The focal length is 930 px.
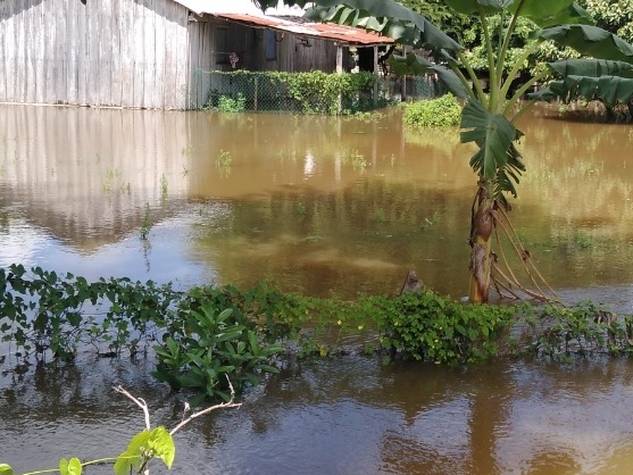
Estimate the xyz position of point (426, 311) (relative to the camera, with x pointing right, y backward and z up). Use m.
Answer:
(0.87, -7.36, -0.58)

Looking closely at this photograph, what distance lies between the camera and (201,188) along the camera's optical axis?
50.5 feet

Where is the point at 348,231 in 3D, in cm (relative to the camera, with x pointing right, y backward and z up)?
(43, -1244, 9)

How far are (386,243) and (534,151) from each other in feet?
33.5

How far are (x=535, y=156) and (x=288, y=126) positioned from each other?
7.09m

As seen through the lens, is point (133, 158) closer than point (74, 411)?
No

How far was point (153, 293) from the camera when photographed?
7.16 m

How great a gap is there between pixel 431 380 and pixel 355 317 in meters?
0.79

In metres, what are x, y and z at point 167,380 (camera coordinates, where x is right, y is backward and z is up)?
(-1.04, -6.86, -1.00)

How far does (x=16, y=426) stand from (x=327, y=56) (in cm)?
2758

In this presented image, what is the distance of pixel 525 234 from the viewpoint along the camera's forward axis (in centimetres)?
1251

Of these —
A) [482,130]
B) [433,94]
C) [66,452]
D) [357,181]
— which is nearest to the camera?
[66,452]

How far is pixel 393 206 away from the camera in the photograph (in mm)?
14207

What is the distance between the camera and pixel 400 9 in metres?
7.84

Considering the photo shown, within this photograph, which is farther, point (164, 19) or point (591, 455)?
point (164, 19)

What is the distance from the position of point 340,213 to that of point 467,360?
627 centimetres

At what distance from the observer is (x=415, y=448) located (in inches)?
246

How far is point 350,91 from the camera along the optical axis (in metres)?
28.3

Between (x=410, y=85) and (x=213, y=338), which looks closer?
(x=213, y=338)

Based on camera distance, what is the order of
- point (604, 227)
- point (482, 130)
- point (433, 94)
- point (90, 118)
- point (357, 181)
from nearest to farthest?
point (482, 130)
point (604, 227)
point (357, 181)
point (90, 118)
point (433, 94)

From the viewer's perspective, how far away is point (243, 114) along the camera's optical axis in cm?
2713

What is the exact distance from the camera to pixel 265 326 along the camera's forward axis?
7153 millimetres

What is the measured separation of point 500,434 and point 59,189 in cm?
1033
